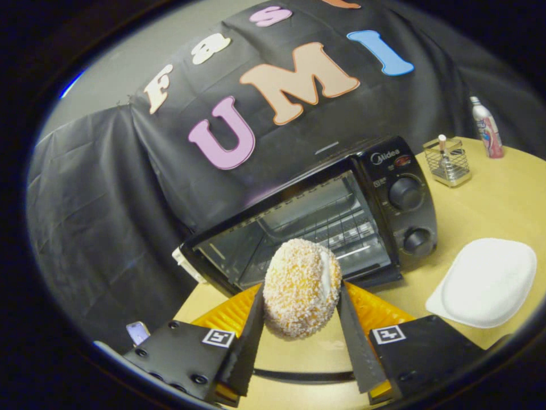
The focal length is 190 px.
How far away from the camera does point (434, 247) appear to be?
174 millimetres

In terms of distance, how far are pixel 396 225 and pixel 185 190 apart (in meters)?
0.979

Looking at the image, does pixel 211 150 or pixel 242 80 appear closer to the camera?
pixel 242 80

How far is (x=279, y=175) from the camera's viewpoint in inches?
30.05

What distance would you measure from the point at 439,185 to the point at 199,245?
537mm

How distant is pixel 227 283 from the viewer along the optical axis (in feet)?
0.944

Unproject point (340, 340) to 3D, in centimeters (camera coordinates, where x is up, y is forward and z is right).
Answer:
(-19.7, 16.2, 7.5)

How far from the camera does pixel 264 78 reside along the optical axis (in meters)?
0.571

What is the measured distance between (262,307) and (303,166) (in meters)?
0.667

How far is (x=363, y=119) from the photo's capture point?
0.555 metres

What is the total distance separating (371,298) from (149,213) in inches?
40.14

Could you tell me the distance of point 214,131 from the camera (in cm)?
75.4

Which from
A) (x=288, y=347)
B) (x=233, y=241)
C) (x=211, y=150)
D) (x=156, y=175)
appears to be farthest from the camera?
(x=156, y=175)

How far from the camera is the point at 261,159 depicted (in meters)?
0.750

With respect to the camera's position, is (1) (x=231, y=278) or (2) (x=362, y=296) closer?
(2) (x=362, y=296)

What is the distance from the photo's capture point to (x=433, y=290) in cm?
14.5

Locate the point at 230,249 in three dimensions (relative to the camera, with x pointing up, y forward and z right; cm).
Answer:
(-9.1, 32.9, -8.1)

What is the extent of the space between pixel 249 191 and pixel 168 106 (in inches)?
29.12

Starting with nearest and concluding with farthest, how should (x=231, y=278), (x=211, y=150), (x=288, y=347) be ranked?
(x=288, y=347)
(x=231, y=278)
(x=211, y=150)

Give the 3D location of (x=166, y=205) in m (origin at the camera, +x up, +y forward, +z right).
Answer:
(0.001, 0.911, -0.590)

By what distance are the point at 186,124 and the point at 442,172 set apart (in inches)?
40.28

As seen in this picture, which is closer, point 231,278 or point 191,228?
point 231,278

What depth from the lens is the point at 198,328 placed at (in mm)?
65
